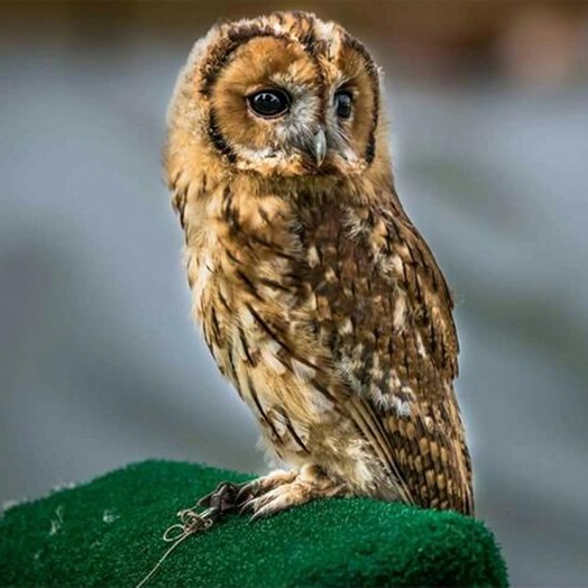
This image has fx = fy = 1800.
Looking through the camera, the owl near (312, 268) is about 115.5 cm away.
The camera is separated from the spot at (402, 295) by 115.8 cm.
The distance from the camera to the spot at (325, 369) is 117.6 cm.
The camera is separated from the spot at (281, 111) by 106.2 cm.
The spot at (259, 83) has a depth from the camera of 105.9 cm.
A straight line from the spot at (402, 295) to the owl near (312, 268) would be 6.0 cm long.
distance from the spot at (281, 111) to the spot at (259, 83) is roughly 2.1 cm
